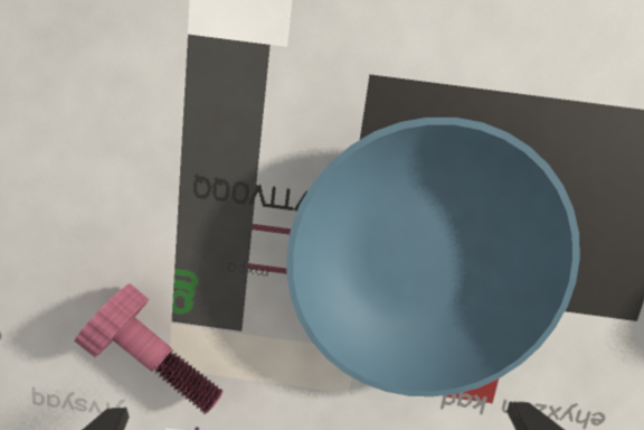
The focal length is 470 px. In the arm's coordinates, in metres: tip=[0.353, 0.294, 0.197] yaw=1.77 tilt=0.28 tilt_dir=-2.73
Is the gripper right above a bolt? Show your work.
Bolt: at (145, 347)
Going straight down, the gripper lands at: (323, 287)
Error right in the picture ≈ -0.089 m
Error up in the picture ≈ -0.029 m
Picture right, in the arm's axes = (cos(yaw), sin(yaw)) = (cos(1.77), sin(1.77)) = (-0.198, 0.980)
Picture up, in the arm's axes = (-sin(yaw), cos(yaw)) = (-0.980, -0.198)
Move = error right × picture right + error up × picture up = -0.089 × (-0.198, 0.980) + (-0.029) × (-0.980, -0.198) = (0.046, -0.081) m
New position = tip + move = (0.353, 0.294) + (0.046, -0.081) = (0.399, 0.213) m
Distance to move = √(0.046² + (-0.081)²) = 0.093 m
Lined up (within 0.02 m)? 0.093 ≥ 0.02, so no
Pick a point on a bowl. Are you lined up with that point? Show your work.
Bowl: at (433, 256)
Going straight down, the gripper lands at: (323, 287)
Error right in the picture ≈ 0.056 m
Error up in the picture ≈ 0.013 m
Picture right, in the arm's axes = (cos(yaw), sin(yaw)) = (cos(1.77), sin(1.77)) = (-0.198, 0.980)
Picture up, in the arm's axes = (-sin(yaw), cos(yaw)) = (-0.980, -0.198)
Move = error right × picture right + error up × picture up = 0.056 × (-0.198, 0.980) + 0.013 × (-0.980, -0.198) = (-0.024, 0.052) m
New position = tip + move = (0.353, 0.294) + (-0.024, 0.052) = (0.329, 0.346) m
Distance to move = √((-0.024)² + 0.052²) = 0.057 m
Lined up (within 0.02 m)? 0.057 ≥ 0.02, so no
